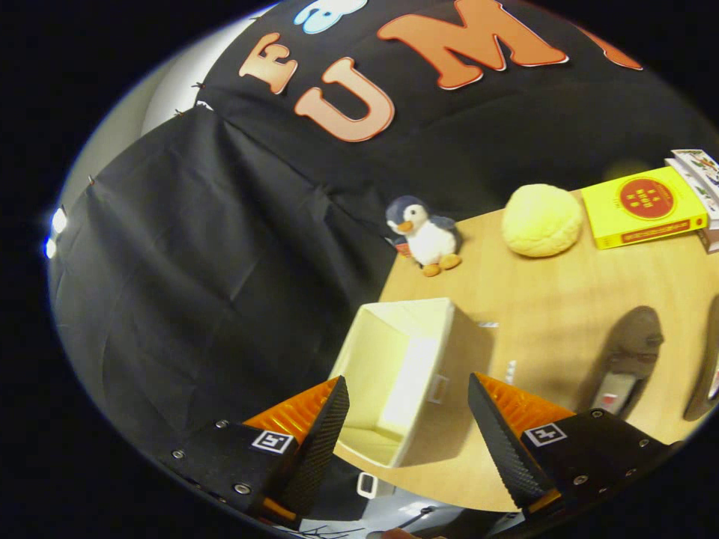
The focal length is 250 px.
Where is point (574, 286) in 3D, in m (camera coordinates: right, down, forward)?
(0.367, 0.030, 0.305)

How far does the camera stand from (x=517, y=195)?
415 millimetres

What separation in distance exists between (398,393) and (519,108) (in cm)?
79.4

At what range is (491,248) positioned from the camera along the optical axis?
0.527m

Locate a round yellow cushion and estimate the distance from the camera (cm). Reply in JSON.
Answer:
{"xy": [542, 221], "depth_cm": 33.6}

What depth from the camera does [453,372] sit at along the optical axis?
10.58 inches

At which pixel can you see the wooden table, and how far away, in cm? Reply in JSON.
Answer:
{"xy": [556, 299], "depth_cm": 32.4}

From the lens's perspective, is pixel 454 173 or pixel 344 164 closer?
pixel 454 173

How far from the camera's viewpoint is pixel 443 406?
0.244 m

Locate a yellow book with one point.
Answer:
(642, 205)

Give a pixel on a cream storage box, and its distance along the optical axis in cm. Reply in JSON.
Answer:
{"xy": [398, 373], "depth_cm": 47.6}

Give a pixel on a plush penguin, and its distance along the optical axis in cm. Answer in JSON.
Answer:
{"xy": [427, 235], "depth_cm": 57.0}

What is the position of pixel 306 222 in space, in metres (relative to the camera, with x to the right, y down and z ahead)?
(-0.233, -0.230, 1.035)

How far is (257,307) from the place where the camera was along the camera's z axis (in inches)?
34.04

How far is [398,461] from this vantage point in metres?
0.183

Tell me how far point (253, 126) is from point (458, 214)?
3.213ft

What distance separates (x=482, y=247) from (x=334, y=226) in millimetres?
678

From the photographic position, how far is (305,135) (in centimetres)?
80.0

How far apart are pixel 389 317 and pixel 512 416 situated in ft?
1.230

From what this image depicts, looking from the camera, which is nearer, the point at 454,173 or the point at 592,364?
the point at 592,364

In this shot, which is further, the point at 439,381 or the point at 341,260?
the point at 341,260

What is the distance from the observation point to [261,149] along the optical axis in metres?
0.920
